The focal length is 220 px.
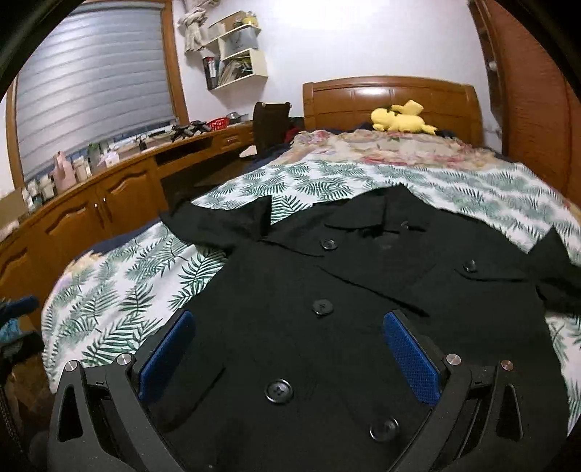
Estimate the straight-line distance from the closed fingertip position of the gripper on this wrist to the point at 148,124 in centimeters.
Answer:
186.8

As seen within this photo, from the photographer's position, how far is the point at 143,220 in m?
1.049

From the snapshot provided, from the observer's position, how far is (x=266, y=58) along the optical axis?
1.544 metres

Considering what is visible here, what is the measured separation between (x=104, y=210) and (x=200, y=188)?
2.259 ft

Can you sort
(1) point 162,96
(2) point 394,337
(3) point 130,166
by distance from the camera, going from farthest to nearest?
(1) point 162,96 → (3) point 130,166 → (2) point 394,337

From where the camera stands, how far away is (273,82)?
167.2 centimetres

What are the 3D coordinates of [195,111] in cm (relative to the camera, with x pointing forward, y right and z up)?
(167.3, -79.9, 119.4)

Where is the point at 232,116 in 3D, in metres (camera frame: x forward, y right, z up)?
(1.959, -0.512, 1.273)

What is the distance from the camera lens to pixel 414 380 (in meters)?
0.071

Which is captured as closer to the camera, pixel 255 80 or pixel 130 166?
pixel 130 166

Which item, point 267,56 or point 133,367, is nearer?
point 133,367

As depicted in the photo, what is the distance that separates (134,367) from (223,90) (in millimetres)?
2408

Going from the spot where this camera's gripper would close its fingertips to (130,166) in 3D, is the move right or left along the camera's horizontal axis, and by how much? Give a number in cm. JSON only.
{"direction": "left", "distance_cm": 79.7}

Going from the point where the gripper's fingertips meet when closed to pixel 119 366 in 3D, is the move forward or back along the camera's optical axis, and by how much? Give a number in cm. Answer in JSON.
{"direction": "back", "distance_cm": 7.0}

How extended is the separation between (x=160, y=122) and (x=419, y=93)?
203.5cm

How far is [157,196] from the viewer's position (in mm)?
1106

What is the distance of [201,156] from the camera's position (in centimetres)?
136.0

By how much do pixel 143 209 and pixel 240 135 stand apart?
40.32 inches

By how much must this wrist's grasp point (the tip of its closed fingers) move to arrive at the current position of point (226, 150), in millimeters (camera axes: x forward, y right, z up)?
(1426, -434, 731)

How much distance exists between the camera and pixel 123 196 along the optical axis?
3.004 ft

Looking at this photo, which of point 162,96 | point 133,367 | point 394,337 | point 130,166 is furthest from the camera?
point 162,96

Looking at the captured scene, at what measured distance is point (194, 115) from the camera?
1.672 metres

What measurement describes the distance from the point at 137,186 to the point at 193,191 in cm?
43.7

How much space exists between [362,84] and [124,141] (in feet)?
6.034

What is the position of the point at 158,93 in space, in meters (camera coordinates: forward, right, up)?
(1.321, -1.015, 1.214)

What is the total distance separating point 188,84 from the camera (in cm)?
150.8

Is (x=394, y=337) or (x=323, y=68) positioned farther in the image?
(x=323, y=68)
